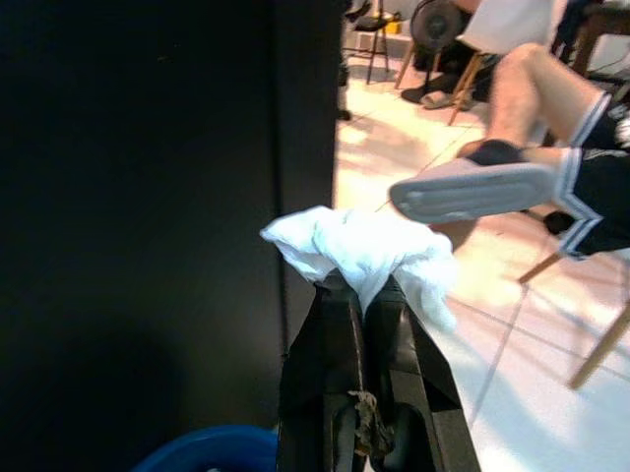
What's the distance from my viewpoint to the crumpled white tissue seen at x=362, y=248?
Around 9.2 centimetres.

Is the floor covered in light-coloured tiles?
Yes, it is.

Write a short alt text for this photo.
A black gripper holds a crumpled white tissue beside a dark panel, with a seated person's legs and a tiled floor in the background.

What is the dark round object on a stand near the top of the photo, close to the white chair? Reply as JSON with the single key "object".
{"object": "fan"}

